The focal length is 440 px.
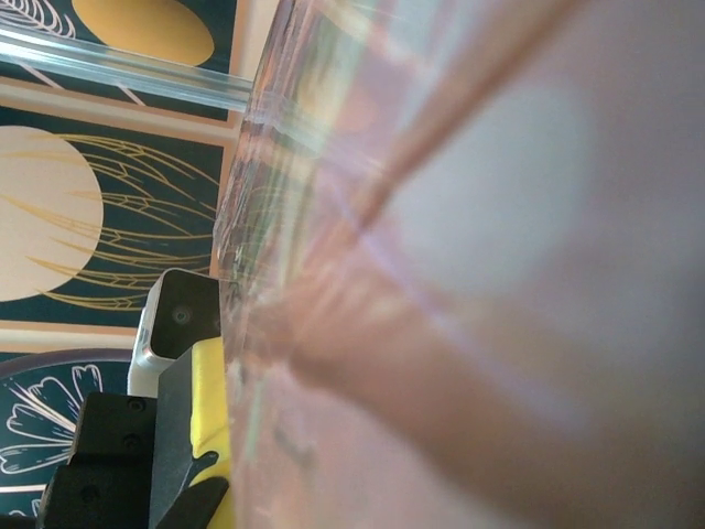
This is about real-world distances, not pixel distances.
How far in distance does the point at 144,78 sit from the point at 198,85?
0.081 metres

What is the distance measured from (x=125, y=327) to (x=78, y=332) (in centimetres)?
6.1

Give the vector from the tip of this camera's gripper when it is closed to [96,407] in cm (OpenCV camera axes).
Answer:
(-9.0, 1.3, 5.5)

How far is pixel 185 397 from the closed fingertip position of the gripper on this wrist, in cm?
5.1

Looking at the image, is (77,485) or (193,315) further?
(193,315)

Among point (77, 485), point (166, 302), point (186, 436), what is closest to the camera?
point (186, 436)

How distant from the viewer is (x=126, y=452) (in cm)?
14.1

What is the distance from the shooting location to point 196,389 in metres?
0.111

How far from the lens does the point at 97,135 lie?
2.171 ft

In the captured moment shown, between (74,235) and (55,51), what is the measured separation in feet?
0.896

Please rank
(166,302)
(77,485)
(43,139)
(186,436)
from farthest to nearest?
1. (43,139)
2. (166,302)
3. (77,485)
4. (186,436)

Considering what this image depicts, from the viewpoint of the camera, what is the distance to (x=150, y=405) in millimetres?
155

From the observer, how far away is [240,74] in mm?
699

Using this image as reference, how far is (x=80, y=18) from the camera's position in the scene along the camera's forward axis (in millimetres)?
590

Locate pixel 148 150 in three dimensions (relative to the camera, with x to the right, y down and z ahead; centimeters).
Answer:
(-32.2, -18.7, 68.3)

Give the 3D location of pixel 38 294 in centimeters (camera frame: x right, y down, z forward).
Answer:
(-44.6, 3.6, 61.1)

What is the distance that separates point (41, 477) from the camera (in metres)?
0.585

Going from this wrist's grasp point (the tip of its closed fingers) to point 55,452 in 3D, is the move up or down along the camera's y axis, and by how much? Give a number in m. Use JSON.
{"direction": "down", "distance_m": 0.218}

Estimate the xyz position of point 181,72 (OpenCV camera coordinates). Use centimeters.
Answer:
(-27.2, -31.3, 68.6)

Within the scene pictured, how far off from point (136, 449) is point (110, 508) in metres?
0.018

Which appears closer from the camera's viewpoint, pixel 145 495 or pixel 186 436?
pixel 186 436

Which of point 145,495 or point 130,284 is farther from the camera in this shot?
point 130,284

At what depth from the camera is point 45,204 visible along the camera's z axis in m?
0.628

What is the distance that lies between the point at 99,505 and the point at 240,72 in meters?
0.690

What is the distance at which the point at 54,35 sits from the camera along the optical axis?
2.060 ft
